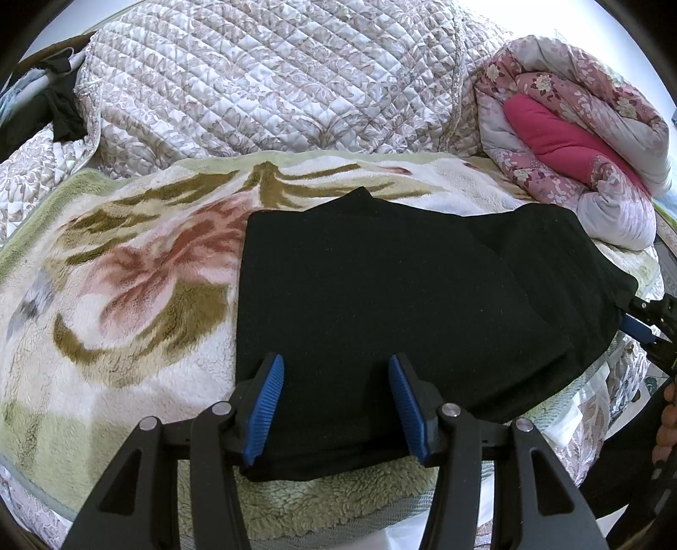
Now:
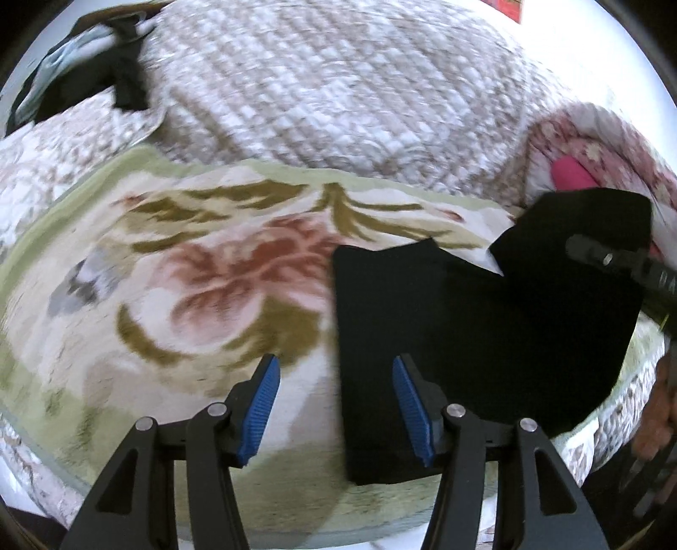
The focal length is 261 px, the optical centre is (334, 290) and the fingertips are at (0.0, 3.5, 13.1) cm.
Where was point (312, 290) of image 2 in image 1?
[221, 263]
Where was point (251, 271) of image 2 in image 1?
[170, 259]
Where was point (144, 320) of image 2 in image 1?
[76, 326]
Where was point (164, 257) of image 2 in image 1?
[95, 265]
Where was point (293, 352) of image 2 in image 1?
[195, 330]
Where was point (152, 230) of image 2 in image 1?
[86, 243]
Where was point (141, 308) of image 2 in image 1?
[73, 315]
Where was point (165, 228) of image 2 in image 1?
[97, 238]
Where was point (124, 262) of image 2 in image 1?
[59, 275]
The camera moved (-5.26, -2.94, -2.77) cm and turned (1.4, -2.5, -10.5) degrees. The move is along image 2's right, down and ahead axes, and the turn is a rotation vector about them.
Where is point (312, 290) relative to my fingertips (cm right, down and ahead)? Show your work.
Match in image 1: (221, 263)
Lens distortion: too large to triangulate
Depth by eye ≈ 21.2 cm
Right of the camera = (x - centre x) × depth / focal length = (312 - 334) × 21.2 / 261 = -1.8 cm
Down from the camera = (y - centre y) × depth / focal length = (290 - 290) × 21.2 / 261 = 0.0 cm
Offset = (right, down, depth) - fingertips = (-1.8, 0.0, 21.2) - (0.0, 3.5, 13.1) = (-1.8, -3.5, 8.1) cm
Between the fingers? no
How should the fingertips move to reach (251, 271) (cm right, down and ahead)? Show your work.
Match in image 1: (170, 259)
Lens distortion: too large to triangulate
Depth by eye ≈ 22.8 cm
Right of the camera ≈ -7.5 cm
Down from the camera ≈ -1.8 cm
Offset = (right, down, depth) - fingertips = (-7.5, -1.8, 22.8) - (0.0, 3.5, 13.1) = (-7.5, -5.3, 9.7) cm
Between the fingers? no
